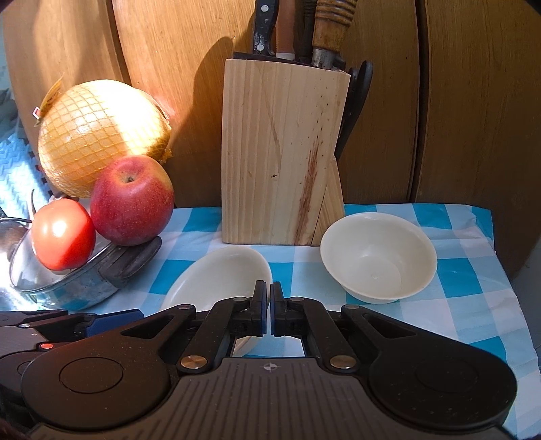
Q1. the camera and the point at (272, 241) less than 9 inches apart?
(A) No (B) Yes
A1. A

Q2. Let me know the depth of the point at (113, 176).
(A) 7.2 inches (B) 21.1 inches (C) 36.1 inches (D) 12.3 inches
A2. A

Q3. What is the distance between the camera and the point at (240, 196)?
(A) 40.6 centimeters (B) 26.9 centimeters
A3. B

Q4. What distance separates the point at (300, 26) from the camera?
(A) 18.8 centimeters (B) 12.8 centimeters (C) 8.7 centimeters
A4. A

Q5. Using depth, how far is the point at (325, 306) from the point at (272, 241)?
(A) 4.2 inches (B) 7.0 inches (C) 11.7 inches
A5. A

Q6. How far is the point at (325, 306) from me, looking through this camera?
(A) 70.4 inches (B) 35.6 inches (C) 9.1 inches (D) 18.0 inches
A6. C

